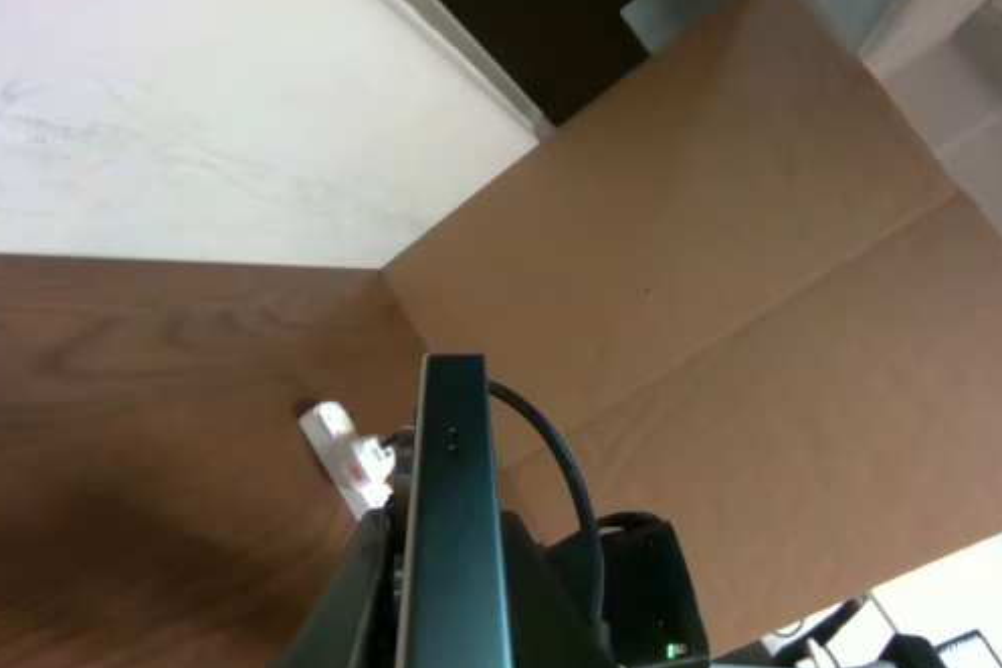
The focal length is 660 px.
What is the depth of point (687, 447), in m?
0.984
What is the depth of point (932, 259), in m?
0.854
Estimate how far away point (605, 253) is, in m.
1.027
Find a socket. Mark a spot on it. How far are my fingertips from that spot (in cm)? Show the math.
Where the fingertips would meet: pixel (457, 546), depth ≈ 9.5 cm
Socket: pixel (342, 447), depth ≈ 71.3 cm
Forward = object depth - fingertip depth = 71.3 - 9.5 = 61.8 cm
Right of the fingertips ≈ -13.1 cm
Down from the fingertips ≈ 11.0 cm
Total distance = sqrt(forward^2 + right^2 + down^2) = sqrt(61.8^2 + (-13.1)^2 + 11.0^2) = 64.1 cm
